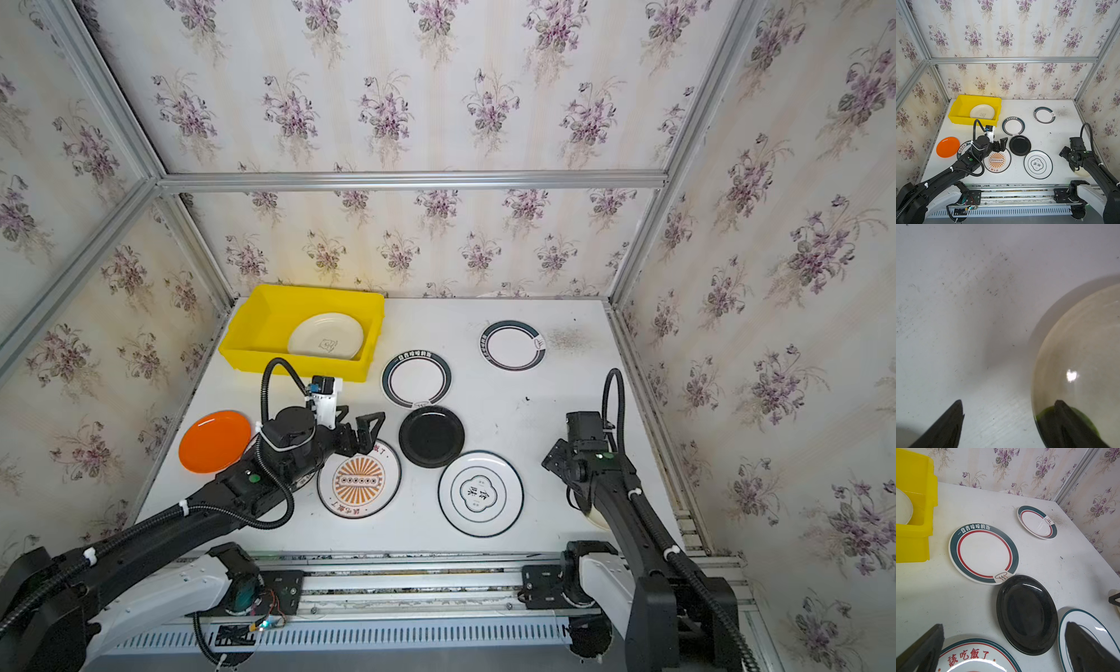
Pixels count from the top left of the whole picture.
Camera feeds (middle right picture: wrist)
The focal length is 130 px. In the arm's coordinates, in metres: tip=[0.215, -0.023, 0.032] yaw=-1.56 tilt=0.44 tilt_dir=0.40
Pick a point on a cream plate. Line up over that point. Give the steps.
Cream plate: pixel (1116, 360)
Spot straight below the gripper: (1011, 389)
Offset right in the picture ~ 0.087 m
Offset up in the picture ~ 0.030 m
Picture right, in the arm's axes = (cos(yaw), sin(yaw)) = (cos(-1.56), sin(-1.56)) = (0.011, -1.000)
Picture up, in the arm's axes = (-sin(yaw), cos(yaw)) = (1.000, 0.011)
Move = offset right * picture right + offset up * picture up = 0.087 * (0.011, -1.000) + 0.030 * (1.000, 0.011) = (0.031, -0.087) m
New position = tip + move = (0.215, -0.023) + (0.031, -0.087) = (0.246, -0.110) m
Distance to move = sqrt(0.031**2 + (-0.087)**2) = 0.092 m
Lined up already (within 0.02 m)? 0.092 >= 0.02, so no
